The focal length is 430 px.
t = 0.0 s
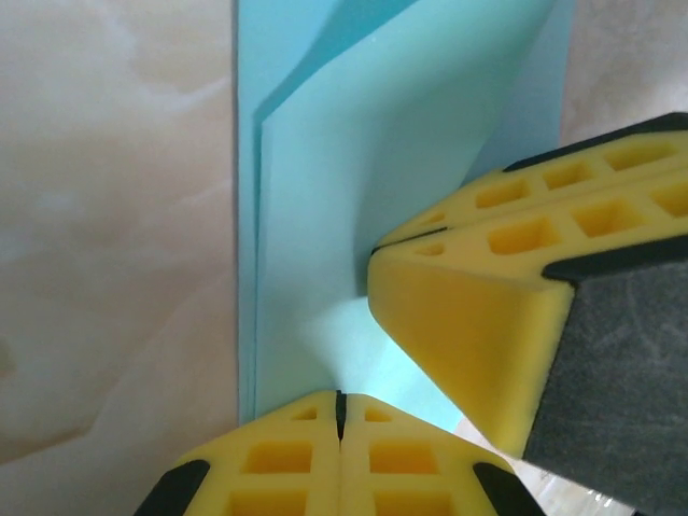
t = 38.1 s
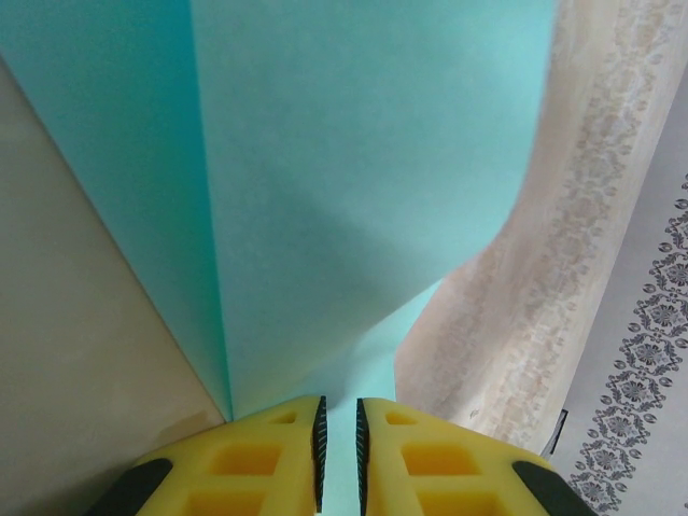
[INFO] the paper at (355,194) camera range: 3 in.
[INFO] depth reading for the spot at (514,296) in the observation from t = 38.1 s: 8 in.
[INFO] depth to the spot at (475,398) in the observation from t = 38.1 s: 8 in.
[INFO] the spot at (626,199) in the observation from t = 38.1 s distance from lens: 17 in.
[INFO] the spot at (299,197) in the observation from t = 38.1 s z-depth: 3 in.
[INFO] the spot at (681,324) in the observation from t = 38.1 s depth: 22 in.
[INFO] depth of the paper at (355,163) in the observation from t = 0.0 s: 3 in.
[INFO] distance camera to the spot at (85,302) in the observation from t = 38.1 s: 2 in.
